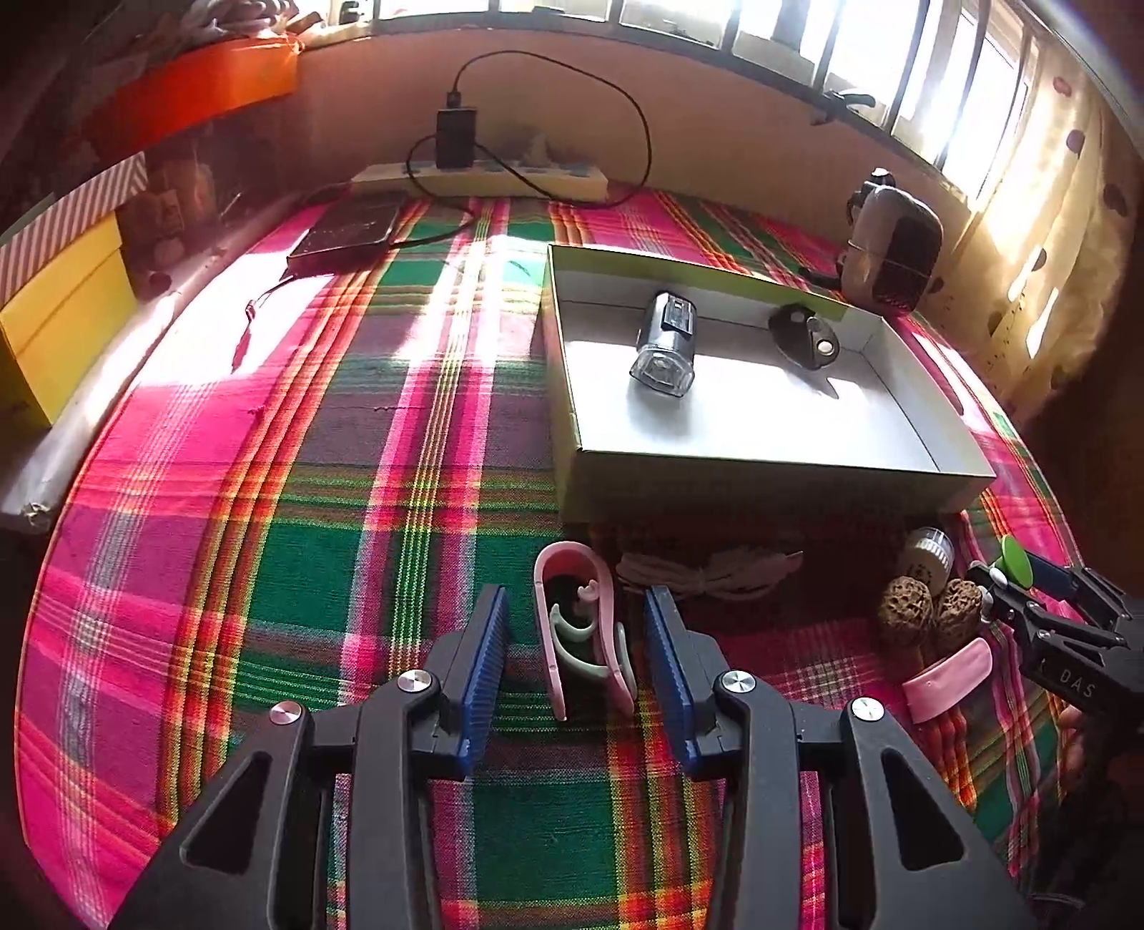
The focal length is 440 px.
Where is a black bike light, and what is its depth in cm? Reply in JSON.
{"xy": [665, 347], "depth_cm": 18.3}
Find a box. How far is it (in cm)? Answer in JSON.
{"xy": [764, 437], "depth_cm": 19.2}
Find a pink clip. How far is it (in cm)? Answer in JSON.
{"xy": [565, 556], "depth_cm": 13.0}
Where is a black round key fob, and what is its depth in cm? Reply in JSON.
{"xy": [804, 337], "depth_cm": 22.5}
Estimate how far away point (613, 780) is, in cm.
10.2
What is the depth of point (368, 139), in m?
0.364
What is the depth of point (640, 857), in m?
0.088
